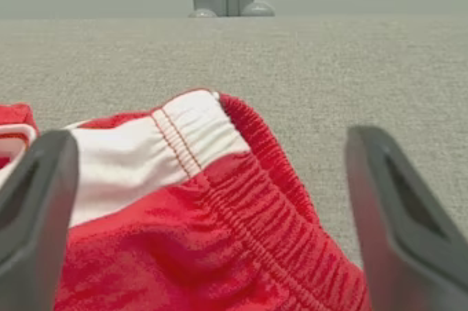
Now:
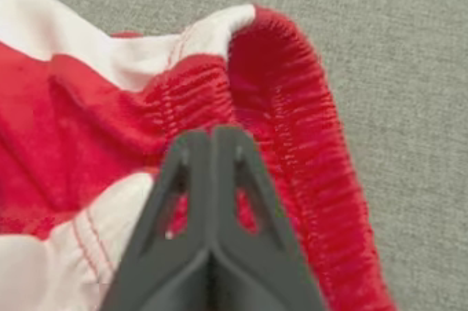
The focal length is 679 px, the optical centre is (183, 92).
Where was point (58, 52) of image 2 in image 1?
[109, 148]
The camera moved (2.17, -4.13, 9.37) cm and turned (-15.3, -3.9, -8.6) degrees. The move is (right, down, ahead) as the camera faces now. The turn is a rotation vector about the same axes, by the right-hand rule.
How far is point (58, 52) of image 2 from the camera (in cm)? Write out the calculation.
In image 1: (109, 148)
Lens distortion: small
With the camera's turn undone = (109, 148) rotated by (15.3, 3.9, 8.6) degrees = (161, -43)
Disparity in x = 161 - 58 = 103 px
Pixels from centre = 161 - 183 = -22 px
Depth = (focal length × move right - pixels from centre × move ahead) / disparity = (679 × 2.17 - (-22) × 9.37) / 103 = (1473.43 - (-206.14)) / 103 = 1679.57 / 103 = 16.3 cm
